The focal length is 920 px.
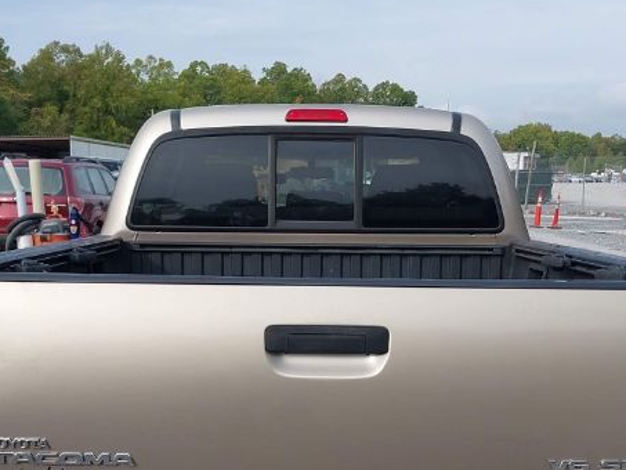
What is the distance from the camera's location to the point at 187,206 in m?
4.51

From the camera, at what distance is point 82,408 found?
2.45m

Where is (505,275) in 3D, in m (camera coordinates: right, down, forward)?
(0.92, 0.20, 4.43)

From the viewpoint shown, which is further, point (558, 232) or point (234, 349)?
point (558, 232)

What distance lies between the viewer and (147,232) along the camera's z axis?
176 inches

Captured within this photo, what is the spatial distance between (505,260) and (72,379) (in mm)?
2562

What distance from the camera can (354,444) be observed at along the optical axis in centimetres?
247

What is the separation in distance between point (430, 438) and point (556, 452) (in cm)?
35

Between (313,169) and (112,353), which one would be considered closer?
(112,353)

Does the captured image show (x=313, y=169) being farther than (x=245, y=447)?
Yes

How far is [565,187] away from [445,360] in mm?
54863

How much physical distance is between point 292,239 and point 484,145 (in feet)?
3.41

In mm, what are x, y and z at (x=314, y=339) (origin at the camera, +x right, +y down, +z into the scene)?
(3, 281, 2455)

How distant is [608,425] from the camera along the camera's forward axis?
249 centimetres

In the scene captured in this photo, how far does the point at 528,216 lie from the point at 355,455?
31.7 metres

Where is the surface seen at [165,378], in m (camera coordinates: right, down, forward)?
(-0.40, 0.38, 2.45)

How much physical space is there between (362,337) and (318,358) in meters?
0.13

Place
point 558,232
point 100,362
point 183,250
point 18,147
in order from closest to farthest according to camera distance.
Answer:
point 100,362 → point 183,250 → point 558,232 → point 18,147

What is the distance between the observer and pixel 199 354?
2447mm

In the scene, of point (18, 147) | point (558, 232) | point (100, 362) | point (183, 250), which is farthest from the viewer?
point (18, 147)

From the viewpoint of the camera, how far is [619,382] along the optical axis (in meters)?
2.47

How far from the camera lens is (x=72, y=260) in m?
3.70

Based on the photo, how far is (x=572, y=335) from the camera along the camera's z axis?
2.47 metres
